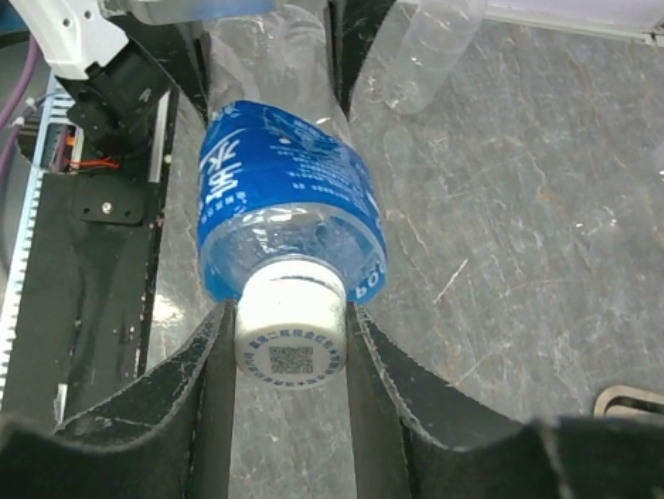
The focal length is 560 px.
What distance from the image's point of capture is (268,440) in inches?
20.36

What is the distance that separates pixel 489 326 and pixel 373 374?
21.15 inches

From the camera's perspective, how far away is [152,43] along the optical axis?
208mm

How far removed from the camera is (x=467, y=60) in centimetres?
72.5

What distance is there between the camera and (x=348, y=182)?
0.609 ft

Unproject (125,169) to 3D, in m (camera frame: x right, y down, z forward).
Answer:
(-0.214, -0.083, 0.559)

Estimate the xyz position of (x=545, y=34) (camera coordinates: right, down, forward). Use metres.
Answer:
(0.294, -0.296, 0.771)

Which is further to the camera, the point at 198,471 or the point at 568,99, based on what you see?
the point at 568,99

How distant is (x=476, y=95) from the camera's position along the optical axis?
0.709 metres

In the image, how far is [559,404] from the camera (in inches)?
23.46

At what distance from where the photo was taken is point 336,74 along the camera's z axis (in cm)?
25.3

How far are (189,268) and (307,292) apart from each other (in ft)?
1.441

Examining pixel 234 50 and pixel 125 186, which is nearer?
pixel 234 50

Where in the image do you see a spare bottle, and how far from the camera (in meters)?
[433, 21], 0.551 meters

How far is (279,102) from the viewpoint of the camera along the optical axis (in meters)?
0.247

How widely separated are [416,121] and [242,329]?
583mm

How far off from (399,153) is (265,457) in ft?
1.196

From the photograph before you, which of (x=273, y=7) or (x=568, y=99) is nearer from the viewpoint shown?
(x=273, y=7)
